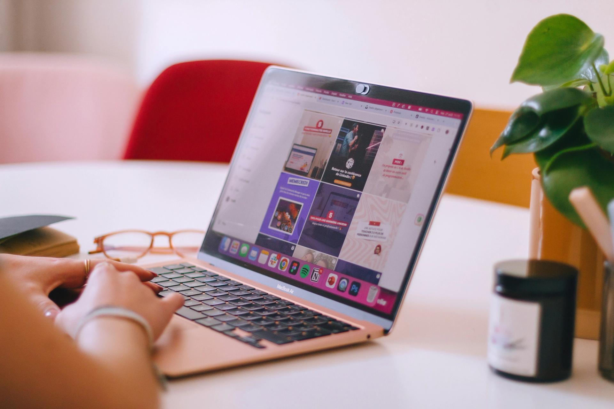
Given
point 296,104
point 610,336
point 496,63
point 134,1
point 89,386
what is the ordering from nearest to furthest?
point 89,386, point 610,336, point 296,104, point 496,63, point 134,1

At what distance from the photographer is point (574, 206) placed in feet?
1.59

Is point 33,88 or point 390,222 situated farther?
point 33,88

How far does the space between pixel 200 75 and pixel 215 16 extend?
1039 mm

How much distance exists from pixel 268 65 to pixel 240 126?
0.66 ft

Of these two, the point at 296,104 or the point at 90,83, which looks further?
the point at 90,83

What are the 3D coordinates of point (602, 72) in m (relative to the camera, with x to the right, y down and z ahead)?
(0.30, -0.14, 0.61)

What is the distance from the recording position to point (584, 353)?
57 cm

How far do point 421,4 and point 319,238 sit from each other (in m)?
1.40

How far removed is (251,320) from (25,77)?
2285 mm

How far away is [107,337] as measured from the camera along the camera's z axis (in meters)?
0.46

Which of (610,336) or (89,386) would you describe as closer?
(89,386)

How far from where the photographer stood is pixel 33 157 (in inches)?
100

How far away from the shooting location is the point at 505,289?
0.49 meters

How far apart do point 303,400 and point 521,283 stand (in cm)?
20

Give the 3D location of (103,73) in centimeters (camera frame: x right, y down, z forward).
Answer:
(-92, -59, 269)

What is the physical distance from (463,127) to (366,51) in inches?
59.9

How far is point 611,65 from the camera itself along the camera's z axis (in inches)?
22.9

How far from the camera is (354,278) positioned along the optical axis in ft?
2.16

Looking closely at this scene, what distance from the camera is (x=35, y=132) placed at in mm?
2523

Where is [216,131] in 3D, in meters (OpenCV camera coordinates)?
(-0.28, -0.22, 1.80)

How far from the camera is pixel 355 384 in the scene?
1.67ft

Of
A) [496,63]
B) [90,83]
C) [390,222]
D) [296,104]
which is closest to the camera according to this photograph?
[390,222]
